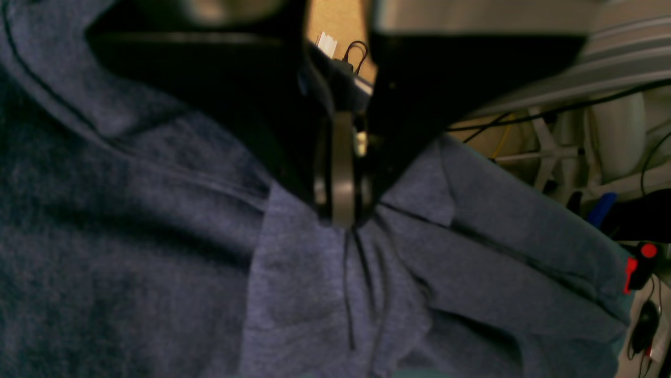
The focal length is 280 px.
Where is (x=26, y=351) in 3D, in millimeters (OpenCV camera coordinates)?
(-102, 54, 87)

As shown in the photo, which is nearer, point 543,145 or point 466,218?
point 466,218

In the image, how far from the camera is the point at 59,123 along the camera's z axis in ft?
0.320

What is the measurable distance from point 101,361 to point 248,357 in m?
0.056

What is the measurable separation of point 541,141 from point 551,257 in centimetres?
140.4

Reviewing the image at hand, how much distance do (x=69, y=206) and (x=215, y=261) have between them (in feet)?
0.175

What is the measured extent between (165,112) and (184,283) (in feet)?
0.224

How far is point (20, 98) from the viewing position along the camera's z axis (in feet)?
0.301

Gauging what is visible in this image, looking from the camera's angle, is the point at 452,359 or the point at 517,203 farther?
the point at 517,203

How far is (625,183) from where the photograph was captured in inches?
38.65

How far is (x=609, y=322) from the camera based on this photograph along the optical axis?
12.49 inches

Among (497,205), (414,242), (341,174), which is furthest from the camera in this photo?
(497,205)

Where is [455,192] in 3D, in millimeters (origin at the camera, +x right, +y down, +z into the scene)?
(92, 3, 212)

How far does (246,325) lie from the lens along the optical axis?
0.128 meters

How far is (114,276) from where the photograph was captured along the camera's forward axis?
10.4 centimetres

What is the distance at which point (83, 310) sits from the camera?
0.100 metres

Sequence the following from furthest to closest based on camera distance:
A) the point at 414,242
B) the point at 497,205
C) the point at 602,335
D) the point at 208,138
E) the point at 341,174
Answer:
the point at 602,335
the point at 497,205
the point at 414,242
the point at 208,138
the point at 341,174

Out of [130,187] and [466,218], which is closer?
[130,187]

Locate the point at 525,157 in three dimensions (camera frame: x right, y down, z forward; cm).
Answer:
(96.1, -15.8, 142.0)

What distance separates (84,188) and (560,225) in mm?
389

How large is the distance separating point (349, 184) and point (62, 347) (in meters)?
0.114

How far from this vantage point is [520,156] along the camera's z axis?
4.646 ft

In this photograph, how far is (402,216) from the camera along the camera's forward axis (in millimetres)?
177
